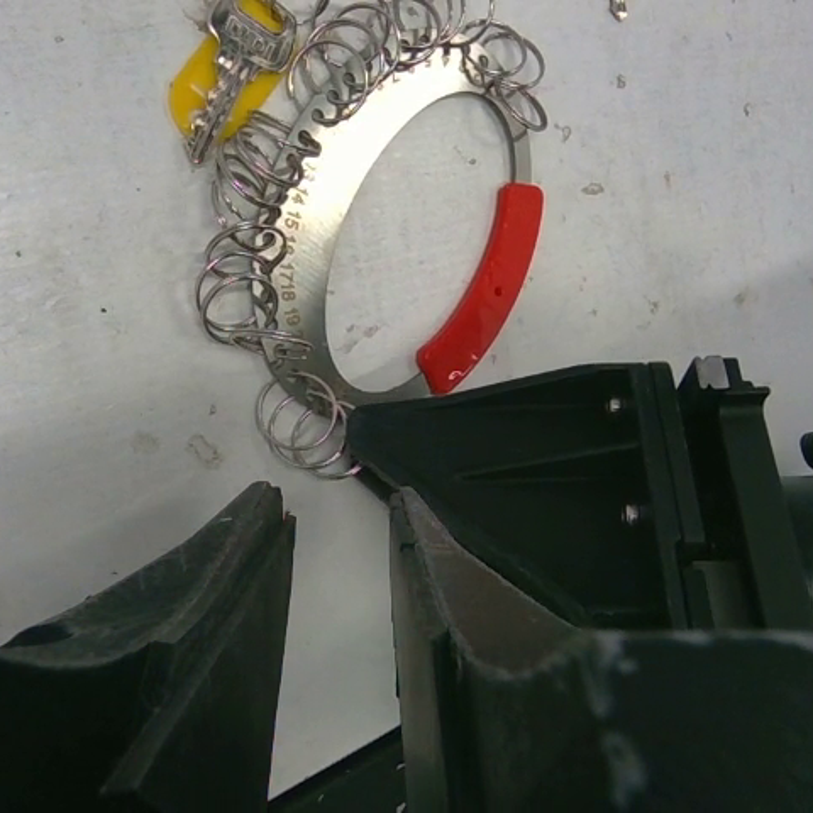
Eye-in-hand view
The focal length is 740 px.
**Treating the picture as a map oriented with south at the top, which is further south: the yellow-headed key @ column 204, row 83 or the red sleeve @ column 483, row 288?**
the yellow-headed key

**Say the yellow-headed key @ column 204, row 83 is blown leftward. Does it drift toward the middle or the edge of the image?**
the edge

**Once the image is turned upside down by a half-turn rotation, is the yellow-headed key @ column 204, row 83 on the right or left of the red sleeve @ column 483, row 288?**
right

